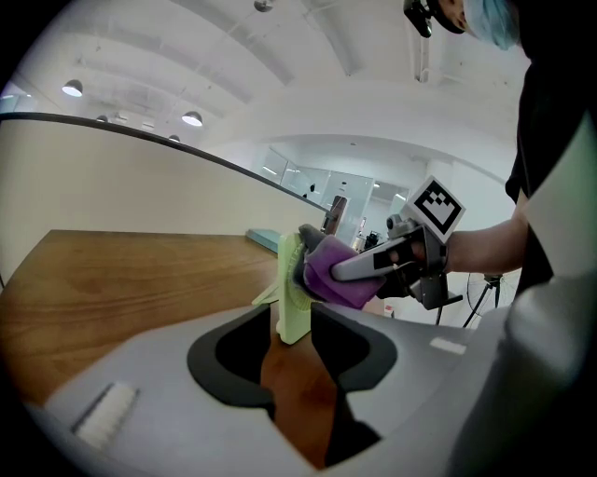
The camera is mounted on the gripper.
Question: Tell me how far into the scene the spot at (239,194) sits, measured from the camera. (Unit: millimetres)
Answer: Around 527 millimetres.

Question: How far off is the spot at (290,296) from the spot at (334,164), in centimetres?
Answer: Around 410.2 centimetres.

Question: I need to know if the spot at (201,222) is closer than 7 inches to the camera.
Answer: No.

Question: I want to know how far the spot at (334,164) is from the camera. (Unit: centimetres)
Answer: Around 355.2 centimetres.

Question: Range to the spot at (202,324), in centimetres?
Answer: Around 6.7 centimetres.

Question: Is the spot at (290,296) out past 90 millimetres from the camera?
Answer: Yes.

